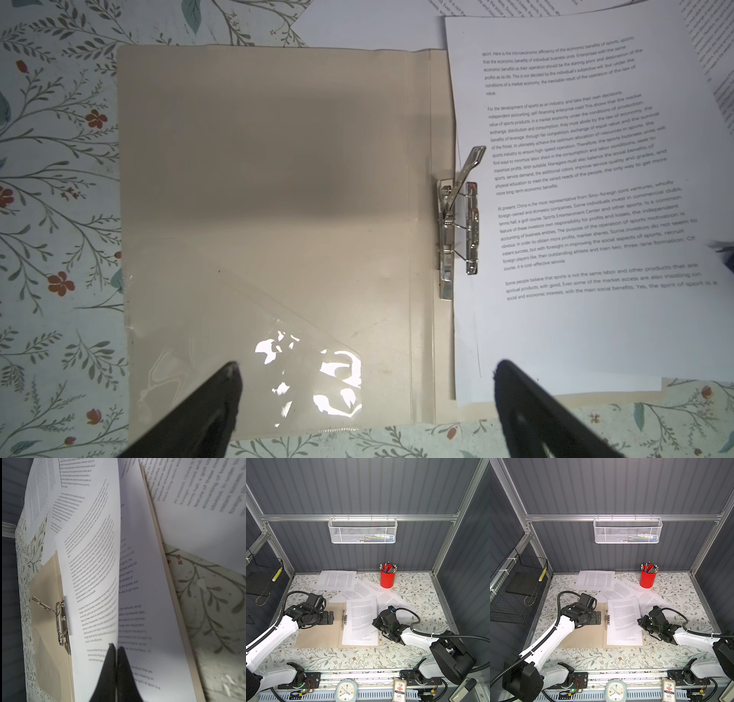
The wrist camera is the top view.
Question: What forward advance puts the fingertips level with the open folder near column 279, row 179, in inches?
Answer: Roughly 6.0in ahead of the tips.

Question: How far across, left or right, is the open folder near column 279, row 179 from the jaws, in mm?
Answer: For the open folder near column 279, row 179: 72mm to the left.

